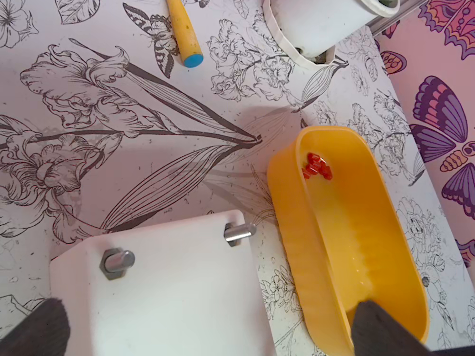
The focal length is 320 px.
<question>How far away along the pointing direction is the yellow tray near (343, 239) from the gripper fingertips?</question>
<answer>0.274 metres</answer>
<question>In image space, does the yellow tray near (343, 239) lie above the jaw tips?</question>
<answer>yes</answer>
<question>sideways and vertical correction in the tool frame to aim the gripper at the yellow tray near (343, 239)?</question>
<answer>right 0.183 metres / down 0.230 metres</answer>
